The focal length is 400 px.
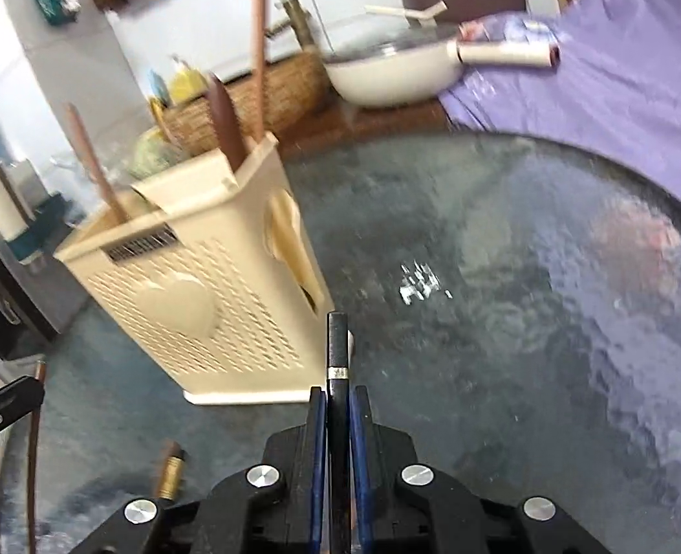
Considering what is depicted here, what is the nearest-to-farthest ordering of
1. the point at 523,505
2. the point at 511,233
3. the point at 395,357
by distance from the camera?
the point at 523,505 < the point at 395,357 < the point at 511,233

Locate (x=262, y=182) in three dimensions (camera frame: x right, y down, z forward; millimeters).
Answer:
(-38, -46, 186)

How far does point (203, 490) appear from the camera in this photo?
22.3 cm

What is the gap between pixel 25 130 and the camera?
70.8cm

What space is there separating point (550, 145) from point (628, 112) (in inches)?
7.61

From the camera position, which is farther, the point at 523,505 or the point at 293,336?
the point at 293,336

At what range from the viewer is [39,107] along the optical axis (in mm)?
680

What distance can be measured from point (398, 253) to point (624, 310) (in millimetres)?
199

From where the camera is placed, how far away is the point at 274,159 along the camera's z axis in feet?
0.662

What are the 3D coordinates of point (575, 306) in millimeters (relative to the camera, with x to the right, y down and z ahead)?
(164, 19, 243)

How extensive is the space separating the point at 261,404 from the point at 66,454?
0.216 meters

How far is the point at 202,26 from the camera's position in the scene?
0.934m

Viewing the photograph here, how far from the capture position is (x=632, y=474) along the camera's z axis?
0.476 feet

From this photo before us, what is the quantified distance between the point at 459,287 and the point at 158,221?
0.720 ft

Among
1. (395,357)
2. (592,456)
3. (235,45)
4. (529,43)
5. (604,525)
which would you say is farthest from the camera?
(235,45)

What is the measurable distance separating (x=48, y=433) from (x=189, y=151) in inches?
26.00

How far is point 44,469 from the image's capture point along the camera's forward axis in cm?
27.2

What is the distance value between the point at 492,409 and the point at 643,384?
0.098m

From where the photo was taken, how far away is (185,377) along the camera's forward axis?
27.1 centimetres

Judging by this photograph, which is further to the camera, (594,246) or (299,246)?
(594,246)

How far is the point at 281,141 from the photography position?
0.756m

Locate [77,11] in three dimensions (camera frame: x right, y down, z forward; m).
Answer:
(-0.668, -0.696, 0.683)
